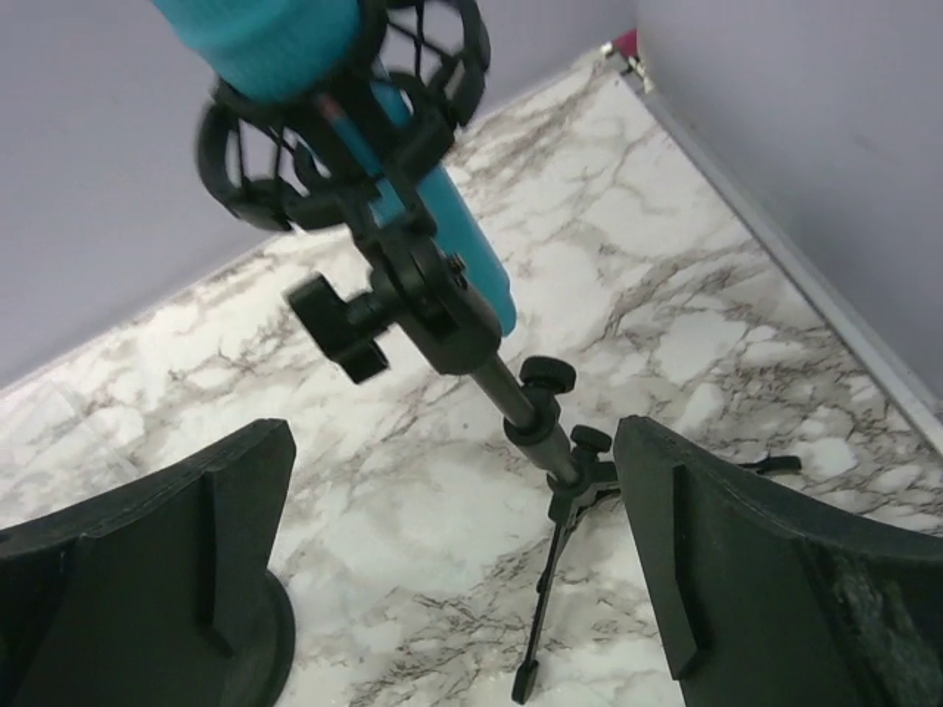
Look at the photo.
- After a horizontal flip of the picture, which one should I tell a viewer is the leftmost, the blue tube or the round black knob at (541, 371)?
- the round black knob
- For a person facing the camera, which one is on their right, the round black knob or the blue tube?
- the blue tube
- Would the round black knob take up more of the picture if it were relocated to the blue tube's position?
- yes
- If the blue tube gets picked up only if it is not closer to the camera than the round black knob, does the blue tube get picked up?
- no
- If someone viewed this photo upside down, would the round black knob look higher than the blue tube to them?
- yes
